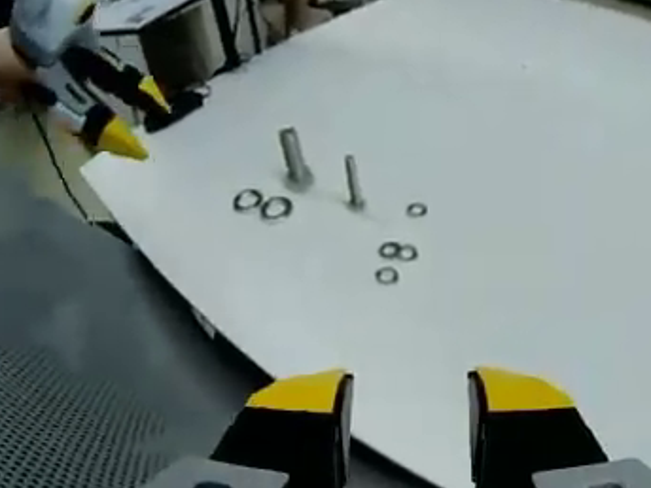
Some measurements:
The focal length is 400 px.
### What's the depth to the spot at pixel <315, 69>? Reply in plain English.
65.6 centimeters, roughly.

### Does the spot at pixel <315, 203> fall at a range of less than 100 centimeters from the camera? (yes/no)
Yes

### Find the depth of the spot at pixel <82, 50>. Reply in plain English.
29.5 centimeters or so.

